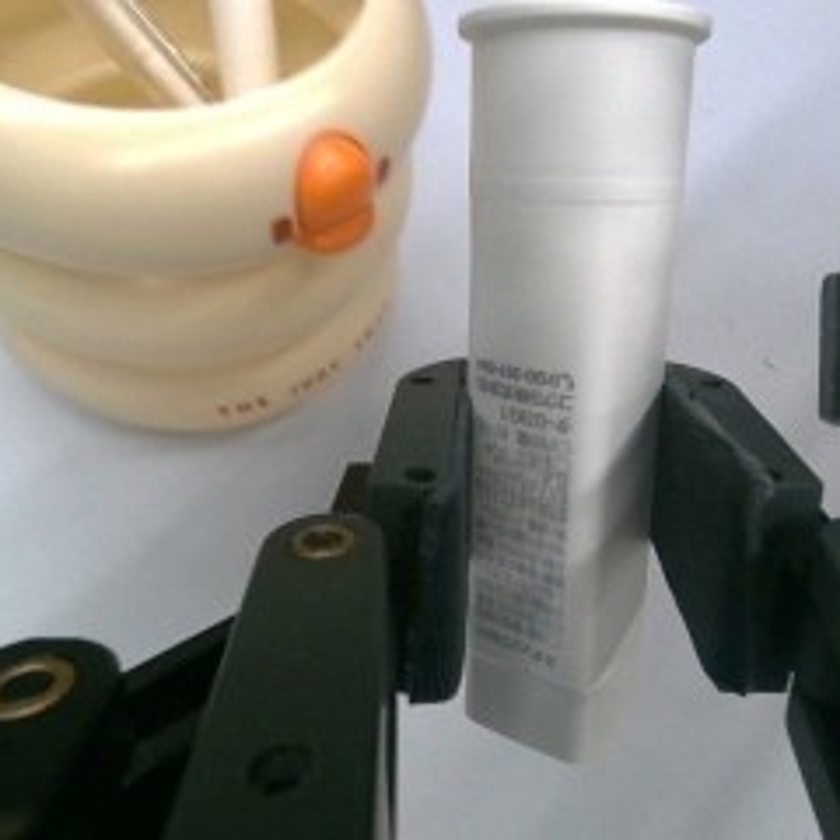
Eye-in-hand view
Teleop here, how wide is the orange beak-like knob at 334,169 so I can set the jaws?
1.3 cm
